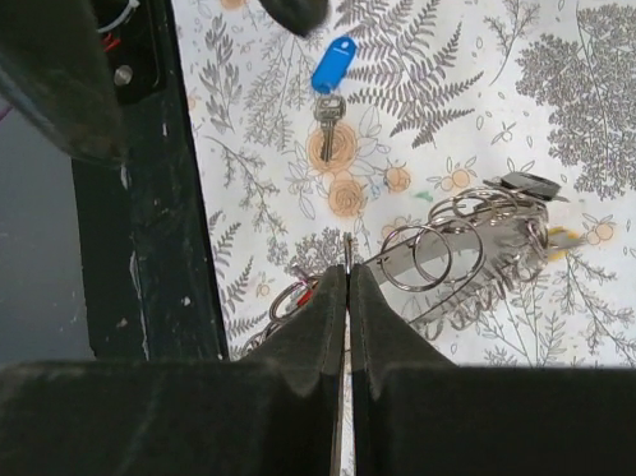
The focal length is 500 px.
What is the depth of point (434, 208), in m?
0.34
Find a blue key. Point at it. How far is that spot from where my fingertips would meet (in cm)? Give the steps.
Where the fingertips would meet: pixel (349, 278), depth ≈ 14.9 cm
Blue key: pixel (332, 68), depth ≈ 38.2 cm
Forward = object depth − fingertip depth = 38.2 − 14.9 = 23.3 cm
Right of the fingertips ≈ -1.5 cm
Down from the fingertips ≈ -13.0 cm
Straight-line distance = √(forward² + right² + down²) = √(23.3² + (-1.5)² + (-13.0)²) = 26.7 cm
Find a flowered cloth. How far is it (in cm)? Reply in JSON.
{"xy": [571, 42], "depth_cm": 33.4}
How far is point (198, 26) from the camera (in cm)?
43.7
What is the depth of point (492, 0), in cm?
35.7
